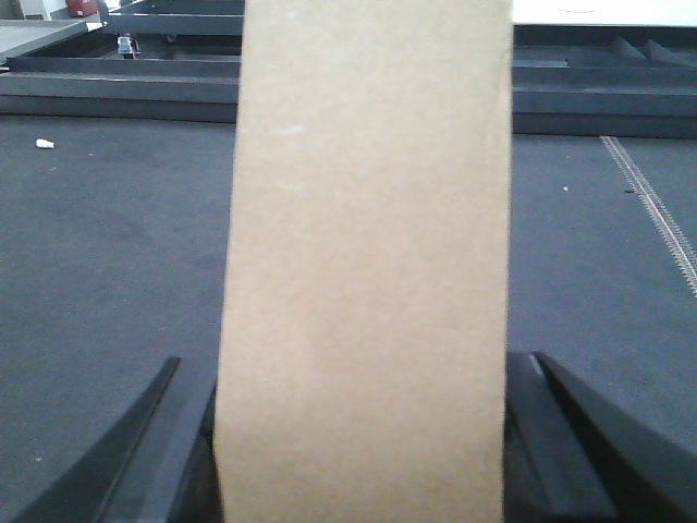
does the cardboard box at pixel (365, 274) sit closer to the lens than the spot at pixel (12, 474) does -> Yes.
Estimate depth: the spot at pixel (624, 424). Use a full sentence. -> The camera is separated from the spot at pixel (624, 424) by 3.1 inches.
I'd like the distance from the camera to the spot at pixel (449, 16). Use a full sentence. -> From where the picture was taken, the spot at pixel (449, 16) is about 3.5 inches away.
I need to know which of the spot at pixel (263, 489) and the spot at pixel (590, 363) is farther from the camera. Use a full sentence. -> When the spot at pixel (263, 489) and the spot at pixel (590, 363) are compared by camera distance, the farther is the spot at pixel (590, 363).
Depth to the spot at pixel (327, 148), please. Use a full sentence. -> The camera is separated from the spot at pixel (327, 148) by 3.5 inches.
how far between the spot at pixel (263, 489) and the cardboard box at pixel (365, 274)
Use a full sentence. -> The straight-line distance between the spot at pixel (263, 489) and the cardboard box at pixel (365, 274) is 1.6 inches.
